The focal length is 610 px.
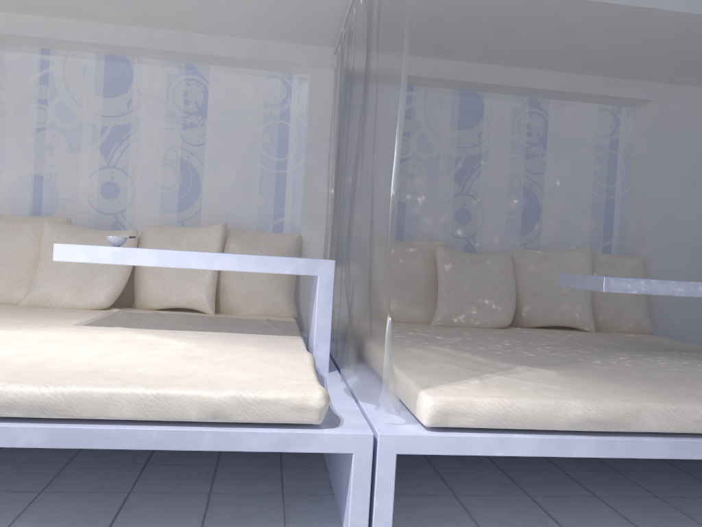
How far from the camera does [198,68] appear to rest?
3.71 meters

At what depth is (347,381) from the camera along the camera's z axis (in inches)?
80.2

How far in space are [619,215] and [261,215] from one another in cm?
239

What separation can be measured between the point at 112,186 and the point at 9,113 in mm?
710

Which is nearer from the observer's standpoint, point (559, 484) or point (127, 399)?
point (127, 399)

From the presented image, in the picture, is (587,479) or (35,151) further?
(35,151)

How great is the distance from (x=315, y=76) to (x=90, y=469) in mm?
2475

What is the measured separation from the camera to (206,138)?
3.73m

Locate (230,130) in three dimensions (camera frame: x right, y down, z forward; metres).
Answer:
(-0.74, -0.82, 3.75)

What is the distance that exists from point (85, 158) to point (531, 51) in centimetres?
269

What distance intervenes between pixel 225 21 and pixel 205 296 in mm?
1498

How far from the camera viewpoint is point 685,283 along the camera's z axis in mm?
2625

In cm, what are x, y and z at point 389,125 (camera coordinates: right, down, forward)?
(11, -39, 172)

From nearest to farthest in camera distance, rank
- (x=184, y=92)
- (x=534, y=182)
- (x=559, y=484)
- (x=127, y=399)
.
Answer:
(x=127, y=399)
(x=559, y=484)
(x=184, y=92)
(x=534, y=182)

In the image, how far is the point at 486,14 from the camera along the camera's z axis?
3.00m

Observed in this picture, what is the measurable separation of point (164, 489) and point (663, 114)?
3.68 meters

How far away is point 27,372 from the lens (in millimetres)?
1663

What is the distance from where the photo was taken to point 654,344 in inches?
125

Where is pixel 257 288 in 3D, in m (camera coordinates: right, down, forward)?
(-0.53, 0.14, 3.42)

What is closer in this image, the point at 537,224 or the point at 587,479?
the point at 587,479

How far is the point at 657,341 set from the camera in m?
3.38

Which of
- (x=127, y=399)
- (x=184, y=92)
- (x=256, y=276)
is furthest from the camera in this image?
(x=184, y=92)

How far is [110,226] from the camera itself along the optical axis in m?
3.66
